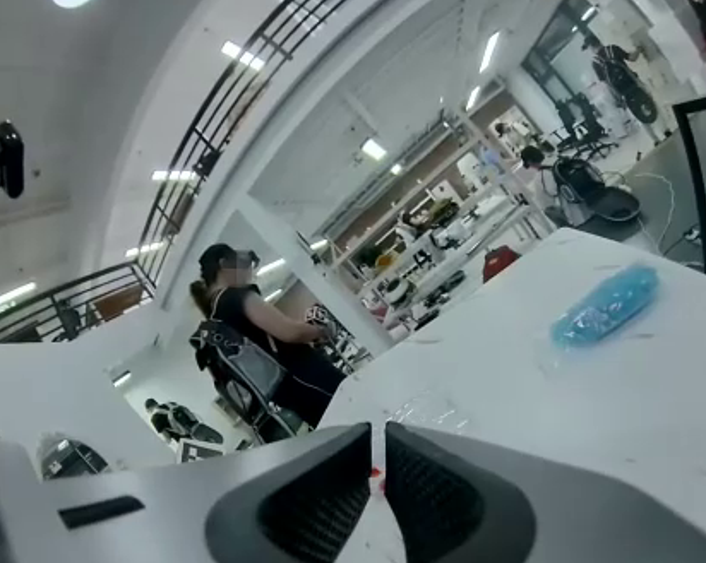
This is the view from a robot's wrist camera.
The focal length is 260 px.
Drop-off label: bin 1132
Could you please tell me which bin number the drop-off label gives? The label gives bin 1132.
Which of the blue wrapper at (607,305) and point (204,180) is at the front, depth-wise? Answer in a sentence. The blue wrapper at (607,305) is the nearer one.
Distance of point (537,450) from the lens? Answer in a sentence. The depth is 0.160 m.
What's the z-distance of point (530,260) from the camera? Answer in a sentence. I'd say 0.453 m.
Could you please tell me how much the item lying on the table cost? Can't tell its price from a photo
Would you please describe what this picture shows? A tilted view past a dark gripper shows a white table with a blue plastic-looking item on it, with several people, shelves and a railing in a large indoor workspace behind.
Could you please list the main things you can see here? Gripper, white table, blue plastic item, people, chairs, shelves, railing, lights
